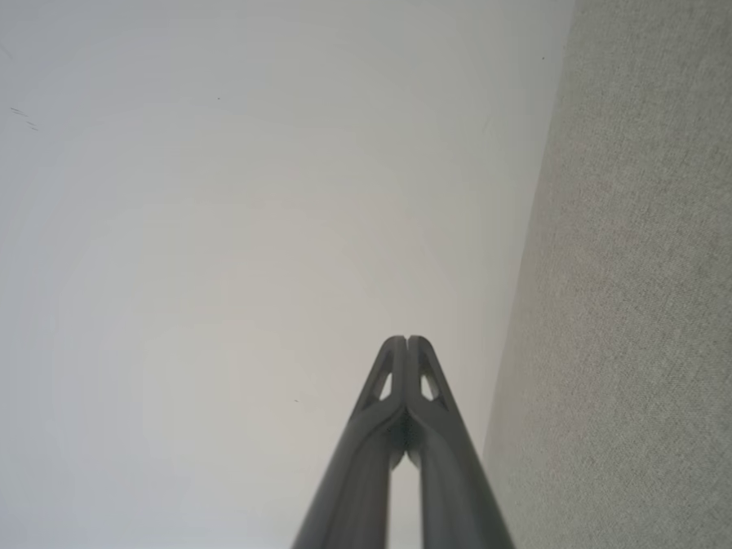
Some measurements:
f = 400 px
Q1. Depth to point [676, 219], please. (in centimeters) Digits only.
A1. 16.3

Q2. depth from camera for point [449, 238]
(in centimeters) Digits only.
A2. 51.5

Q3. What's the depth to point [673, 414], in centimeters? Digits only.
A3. 16.4

